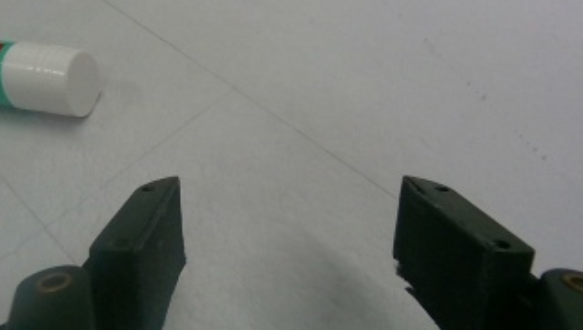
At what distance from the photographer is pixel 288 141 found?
159 millimetres

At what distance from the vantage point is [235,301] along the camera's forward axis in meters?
0.12

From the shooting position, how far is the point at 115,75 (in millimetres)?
173

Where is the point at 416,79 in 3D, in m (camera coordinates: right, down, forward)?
(0.056, -0.038, 0.186)

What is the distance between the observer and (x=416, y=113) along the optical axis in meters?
0.17

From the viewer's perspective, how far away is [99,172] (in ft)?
0.47

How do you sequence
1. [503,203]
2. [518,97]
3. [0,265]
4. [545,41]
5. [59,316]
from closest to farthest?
[59,316], [0,265], [503,203], [518,97], [545,41]

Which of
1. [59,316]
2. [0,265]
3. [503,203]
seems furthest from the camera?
[503,203]

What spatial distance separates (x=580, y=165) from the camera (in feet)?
0.54

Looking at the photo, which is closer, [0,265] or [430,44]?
[0,265]

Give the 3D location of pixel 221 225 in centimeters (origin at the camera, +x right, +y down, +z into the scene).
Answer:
(-2.5, 2.1, 13.5)

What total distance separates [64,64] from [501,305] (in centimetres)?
14.9

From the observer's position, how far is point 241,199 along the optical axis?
14.2 centimetres

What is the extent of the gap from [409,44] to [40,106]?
166 mm

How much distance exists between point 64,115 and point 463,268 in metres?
0.15

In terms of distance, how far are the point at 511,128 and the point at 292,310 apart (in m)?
0.12

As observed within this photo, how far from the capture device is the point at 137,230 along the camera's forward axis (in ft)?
0.23

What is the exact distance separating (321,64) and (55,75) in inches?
4.38

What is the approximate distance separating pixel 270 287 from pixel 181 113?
8.2cm

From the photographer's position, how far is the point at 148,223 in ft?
0.24

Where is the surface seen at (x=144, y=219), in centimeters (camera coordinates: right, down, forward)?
(-2.8, 1.0, 7.3)

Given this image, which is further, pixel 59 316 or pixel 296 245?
pixel 296 245

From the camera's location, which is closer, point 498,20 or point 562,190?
point 562,190
